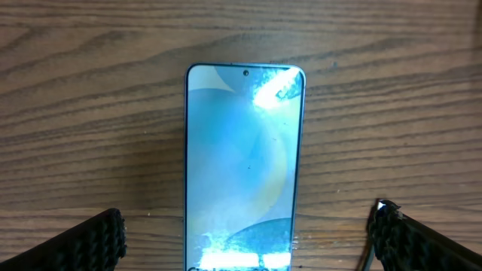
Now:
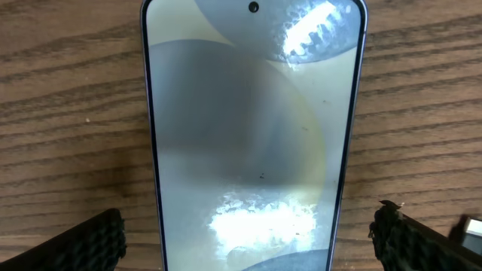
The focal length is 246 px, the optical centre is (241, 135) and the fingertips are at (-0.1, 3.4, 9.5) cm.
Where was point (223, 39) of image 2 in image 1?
[229, 88]
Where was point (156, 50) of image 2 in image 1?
[192, 93]
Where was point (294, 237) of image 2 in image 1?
[269, 209]
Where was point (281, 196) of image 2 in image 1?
[260, 180]
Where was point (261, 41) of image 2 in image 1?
[249, 90]
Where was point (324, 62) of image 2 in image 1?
[284, 102]
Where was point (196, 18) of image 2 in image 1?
[215, 77]
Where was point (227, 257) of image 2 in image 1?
[226, 223]
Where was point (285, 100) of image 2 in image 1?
[263, 122]
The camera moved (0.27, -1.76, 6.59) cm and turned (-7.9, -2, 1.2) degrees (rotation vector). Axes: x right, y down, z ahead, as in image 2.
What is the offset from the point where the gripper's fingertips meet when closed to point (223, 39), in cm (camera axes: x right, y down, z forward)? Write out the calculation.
Match in image 1: (229, 88)
Lens distortion: small
Without the rotation = (229, 88) rotated by (7.9, 2, -1.2) degrees = (236, 52)
Disparity in x = 236 − 223 = 13 px
Pixels from centre = 236 − 241 = -5 px
Depth = (focal length × move right − pixels from centre × move ahead) ÷ disparity = (246 × 0.27 − (-5) × 6.59) ÷ 13 = (66.42 − (-32.95)) ÷ 13 = 99.37 ÷ 13 = 7.6 cm
Right of the camera = (x − centre x) × depth ÷ focal length = (223 − 241) × 7.6 ÷ 246 = -0.6 cm
Down from the camera = (y − centre y) × depth ÷ focal length = (39 − 135) × 7.6 ÷ 246 = -3.0 cm
Offset = (right, down, depth) − fingertips = (-0.6, -3.0, 7.6) − (-0.1, 3.4, 9.5) = (-0.5, -6.4, -1.9) cm
Would closing now pinch that exact spot? no
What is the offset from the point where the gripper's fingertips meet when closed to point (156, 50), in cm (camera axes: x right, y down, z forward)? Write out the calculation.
Match in image 1: (192, 93)
Lens distortion: small
Without the rotation = (192, 93) rotated by (7.9, 2, -1.2) degrees = (198, 58)
Disparity in x = 198 − 156 = 42 px
Pixels from centre = 198 − 241 = -43 px
Depth = (focal length × move right − pixels from centre × move ahead) ÷ disparity = (246 × 0.27 − (-43) × 6.59) ÷ 42 = (66.42 − (-283.37)) ÷ 42 = 349.79 ÷ 42 = 8.3 cm
Right of the camera = (x − centre x) × depth ÷ focal length = (156 − 241) × 8.3 ÷ 246 = -2.9 cm
Down from the camera = (y − centre y) × depth ÷ focal length = (50 − 135) × 8.3 ÷ 246 = -2.9 cm
Offset = (right, down, depth) − fingertips = (-2.9, -2.9, 8.3) − (-0.1, 3.4, 9.5) = (-2.8, -6.3, -1.2) cm
Would closing now pinch that exact spot? no
